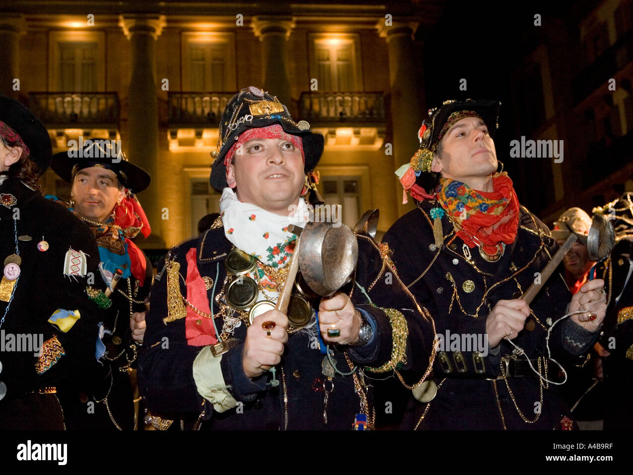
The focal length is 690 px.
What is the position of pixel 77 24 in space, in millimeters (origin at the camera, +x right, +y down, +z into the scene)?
(-7286, -6490, 21138)

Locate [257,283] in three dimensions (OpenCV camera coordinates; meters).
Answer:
(-0.28, 0.22, 3.30)

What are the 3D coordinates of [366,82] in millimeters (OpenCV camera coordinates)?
(1604, -4948, 22192)

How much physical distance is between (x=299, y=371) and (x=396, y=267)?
1.13 meters

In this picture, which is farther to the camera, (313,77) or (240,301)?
(313,77)

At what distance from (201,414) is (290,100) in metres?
18.6

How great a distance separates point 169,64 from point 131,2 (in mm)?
2068

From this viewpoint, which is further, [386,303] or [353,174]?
[353,174]

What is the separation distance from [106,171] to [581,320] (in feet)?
14.1

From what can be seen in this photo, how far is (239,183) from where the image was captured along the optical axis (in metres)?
3.58

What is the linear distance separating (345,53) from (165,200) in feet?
24.5

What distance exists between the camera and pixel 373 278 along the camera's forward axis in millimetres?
3364

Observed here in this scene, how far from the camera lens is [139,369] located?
304cm

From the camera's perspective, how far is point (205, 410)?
9.24 ft

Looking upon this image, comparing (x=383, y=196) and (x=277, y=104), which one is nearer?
(x=277, y=104)

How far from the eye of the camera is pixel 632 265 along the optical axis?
4564 mm

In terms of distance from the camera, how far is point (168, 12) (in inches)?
829

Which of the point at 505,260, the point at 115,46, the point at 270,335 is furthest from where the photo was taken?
the point at 115,46

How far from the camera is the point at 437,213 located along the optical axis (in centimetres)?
426

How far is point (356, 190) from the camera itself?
2174 cm

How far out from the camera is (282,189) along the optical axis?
3.41 m

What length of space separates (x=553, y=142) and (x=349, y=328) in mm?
23561

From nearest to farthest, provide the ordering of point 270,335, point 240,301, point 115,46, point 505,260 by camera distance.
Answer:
point 270,335 → point 240,301 → point 505,260 → point 115,46
